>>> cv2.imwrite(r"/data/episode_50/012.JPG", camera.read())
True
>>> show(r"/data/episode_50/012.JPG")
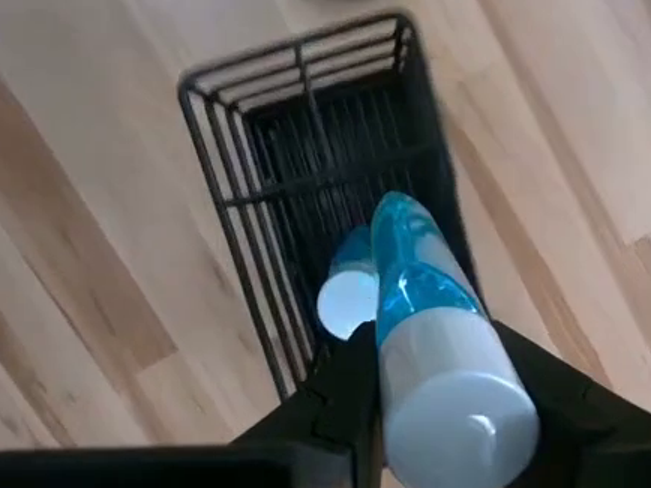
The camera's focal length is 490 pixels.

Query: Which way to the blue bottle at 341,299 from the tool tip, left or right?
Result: left
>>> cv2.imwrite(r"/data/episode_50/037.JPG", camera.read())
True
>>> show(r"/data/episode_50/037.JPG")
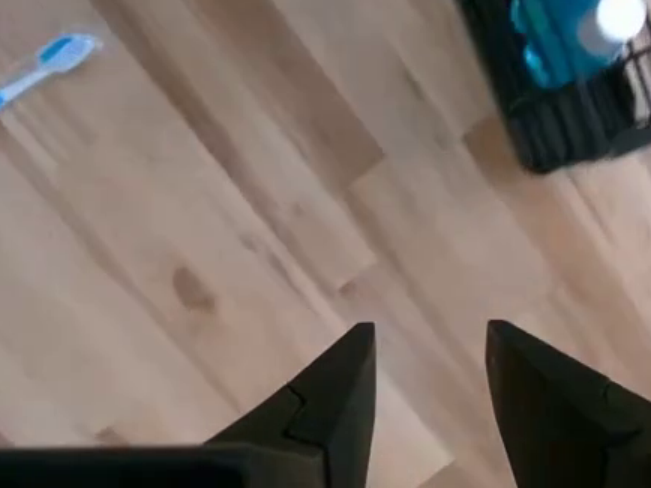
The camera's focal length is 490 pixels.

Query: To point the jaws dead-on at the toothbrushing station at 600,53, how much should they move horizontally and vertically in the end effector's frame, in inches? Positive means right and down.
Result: (3.4, -2.5)
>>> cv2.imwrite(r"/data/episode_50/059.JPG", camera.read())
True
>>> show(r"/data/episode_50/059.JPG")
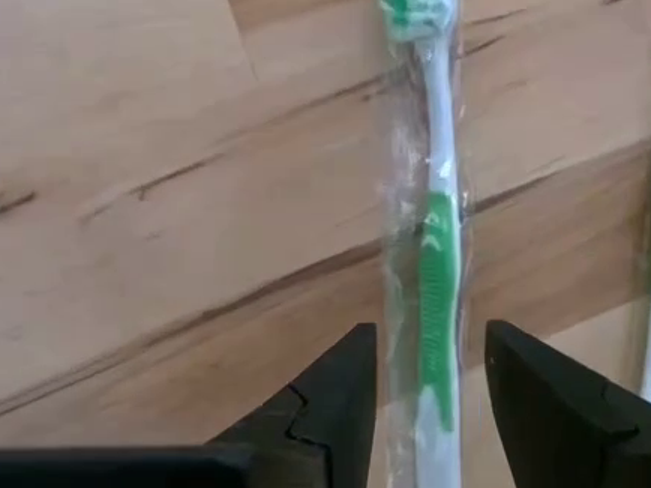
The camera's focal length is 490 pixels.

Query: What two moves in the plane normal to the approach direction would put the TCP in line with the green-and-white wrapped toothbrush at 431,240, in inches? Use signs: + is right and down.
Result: (0.0, -0.7)
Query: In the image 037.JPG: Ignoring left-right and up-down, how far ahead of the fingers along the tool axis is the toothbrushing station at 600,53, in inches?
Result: 5.9
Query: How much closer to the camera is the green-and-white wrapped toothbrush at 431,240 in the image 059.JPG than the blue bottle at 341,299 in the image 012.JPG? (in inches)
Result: 1.0
